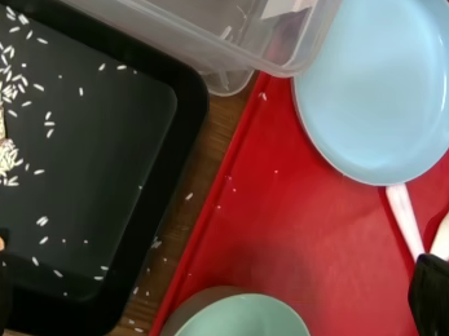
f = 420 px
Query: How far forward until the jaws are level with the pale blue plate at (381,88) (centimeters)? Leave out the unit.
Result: 27.6
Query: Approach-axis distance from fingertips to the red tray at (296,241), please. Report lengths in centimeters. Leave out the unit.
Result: 20.0
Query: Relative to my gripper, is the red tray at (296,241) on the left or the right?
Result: right
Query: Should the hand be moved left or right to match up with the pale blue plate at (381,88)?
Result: right
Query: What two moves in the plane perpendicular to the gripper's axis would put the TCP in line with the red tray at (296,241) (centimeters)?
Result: right by 7.1; down by 16.4
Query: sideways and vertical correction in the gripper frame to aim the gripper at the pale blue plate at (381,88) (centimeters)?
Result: right by 14.9; down by 5.8
